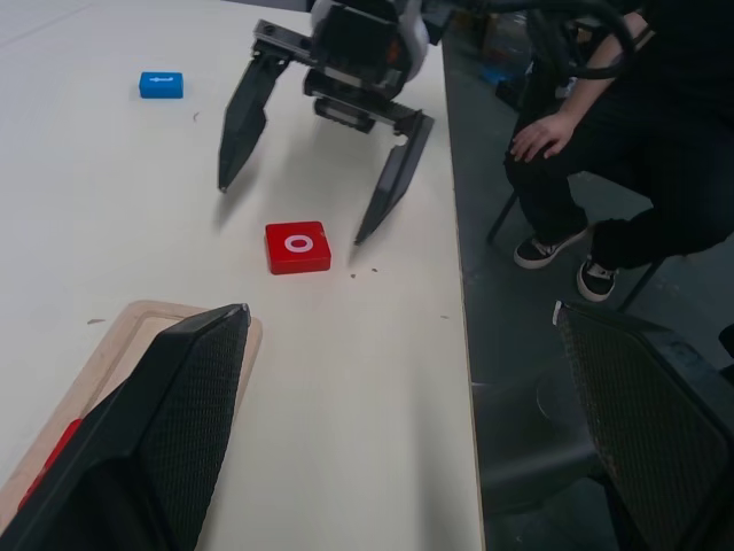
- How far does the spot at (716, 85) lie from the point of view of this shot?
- 33.6 in
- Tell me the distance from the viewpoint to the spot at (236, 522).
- 5.7 in
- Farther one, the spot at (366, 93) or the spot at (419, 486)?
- The spot at (366, 93)
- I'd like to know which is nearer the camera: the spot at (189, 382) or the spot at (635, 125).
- The spot at (189, 382)
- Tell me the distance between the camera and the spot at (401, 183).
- 9.1 in
